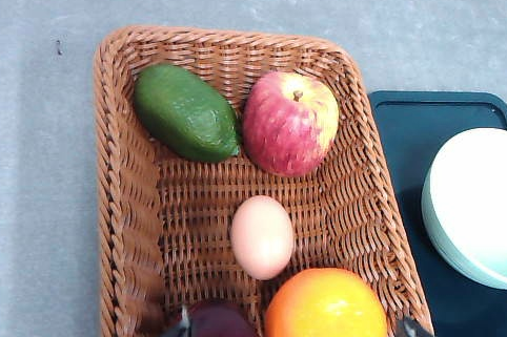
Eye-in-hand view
gripper aperture needed for the egg @ x=261, y=230?
=> Around 4.3 centimetres.
Measure the width of the red-yellow apple @ x=291, y=113 from the image.
=> Around 6.7 centimetres.
